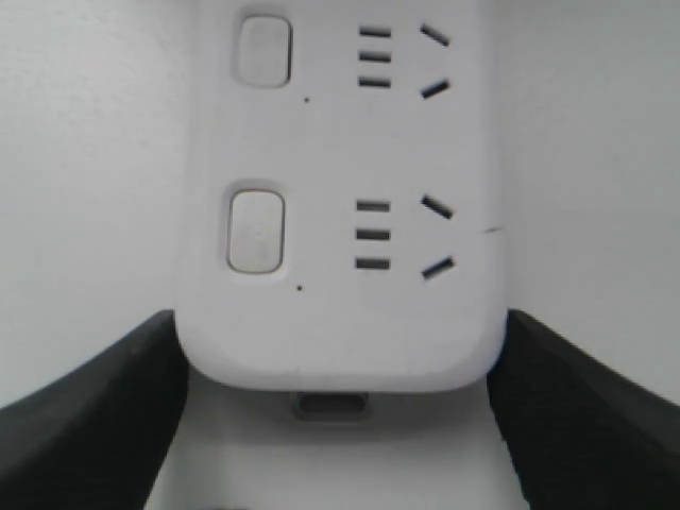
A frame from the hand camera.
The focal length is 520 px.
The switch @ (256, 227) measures 0.011 meters across.
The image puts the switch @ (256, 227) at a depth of 0.110 meters.
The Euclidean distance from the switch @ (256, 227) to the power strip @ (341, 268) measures 0.020 meters.
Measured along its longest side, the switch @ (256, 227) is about 0.017 meters.
